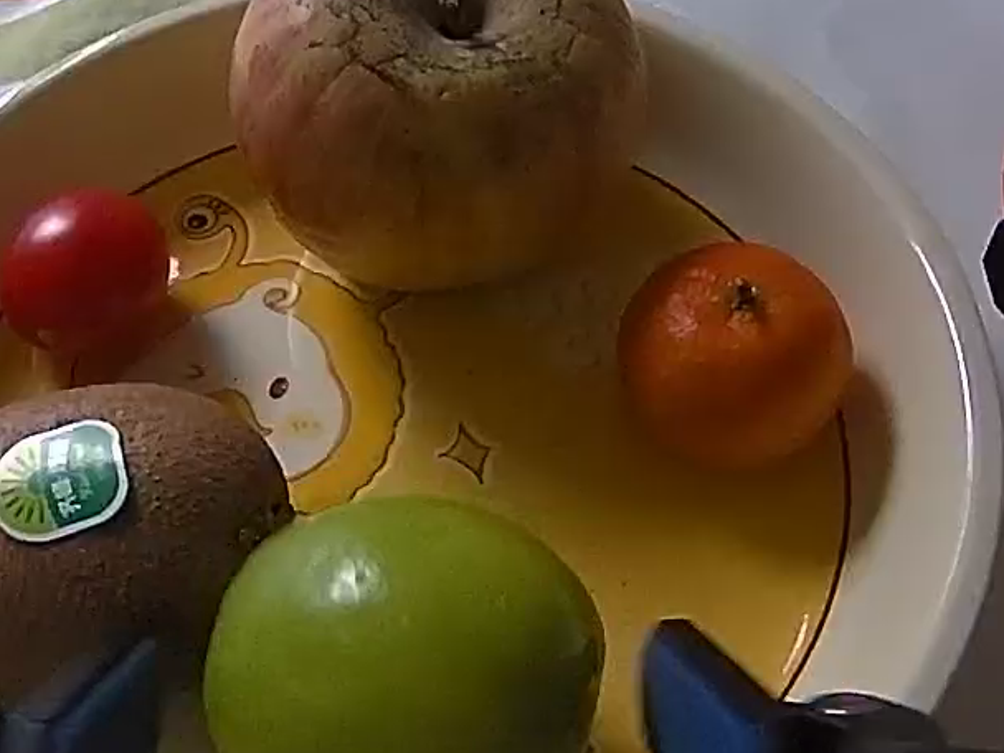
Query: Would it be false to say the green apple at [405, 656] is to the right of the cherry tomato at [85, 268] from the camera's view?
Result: no
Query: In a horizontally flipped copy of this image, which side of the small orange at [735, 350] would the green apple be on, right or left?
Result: right
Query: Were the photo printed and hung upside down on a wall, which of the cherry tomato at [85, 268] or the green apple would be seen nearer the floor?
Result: the cherry tomato
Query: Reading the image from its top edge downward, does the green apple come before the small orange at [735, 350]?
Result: no
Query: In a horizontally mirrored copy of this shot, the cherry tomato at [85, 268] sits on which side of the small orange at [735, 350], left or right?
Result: right
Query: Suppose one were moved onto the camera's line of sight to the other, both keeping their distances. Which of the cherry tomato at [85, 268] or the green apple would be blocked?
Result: the cherry tomato
